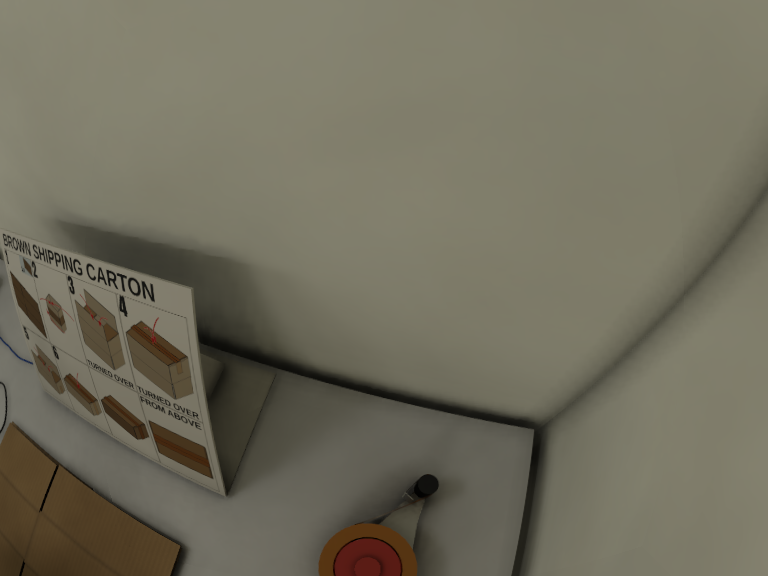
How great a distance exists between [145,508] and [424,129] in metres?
0.565

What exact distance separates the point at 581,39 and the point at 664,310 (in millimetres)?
233

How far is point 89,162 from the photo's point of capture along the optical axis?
299mm

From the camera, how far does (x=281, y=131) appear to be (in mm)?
232

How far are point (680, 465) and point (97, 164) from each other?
0.570 metres

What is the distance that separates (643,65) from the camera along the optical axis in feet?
0.447

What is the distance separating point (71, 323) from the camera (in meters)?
0.368

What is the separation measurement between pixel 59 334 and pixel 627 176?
634 millimetres

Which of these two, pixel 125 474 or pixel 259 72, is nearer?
pixel 259 72

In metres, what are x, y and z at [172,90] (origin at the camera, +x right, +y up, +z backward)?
(-0.151, 0.141, -0.218)

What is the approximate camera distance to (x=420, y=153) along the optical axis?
22.1cm

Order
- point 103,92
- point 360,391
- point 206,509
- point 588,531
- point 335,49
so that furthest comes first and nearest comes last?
point 360,391, point 206,509, point 588,531, point 103,92, point 335,49

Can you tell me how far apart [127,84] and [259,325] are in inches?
13.00

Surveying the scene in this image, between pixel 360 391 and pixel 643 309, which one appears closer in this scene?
pixel 643 309

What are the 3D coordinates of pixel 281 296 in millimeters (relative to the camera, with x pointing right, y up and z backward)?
(-110, -9, -400)

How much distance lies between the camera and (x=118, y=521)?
367 millimetres

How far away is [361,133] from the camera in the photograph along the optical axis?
0.220m

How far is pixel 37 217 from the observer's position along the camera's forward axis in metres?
0.433

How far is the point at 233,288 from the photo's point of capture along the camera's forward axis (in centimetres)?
41.6

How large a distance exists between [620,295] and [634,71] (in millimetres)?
180

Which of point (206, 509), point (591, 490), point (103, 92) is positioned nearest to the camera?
point (103, 92)

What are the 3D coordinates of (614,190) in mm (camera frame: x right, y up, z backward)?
(141, 60, -199)

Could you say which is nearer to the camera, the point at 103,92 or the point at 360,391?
the point at 103,92
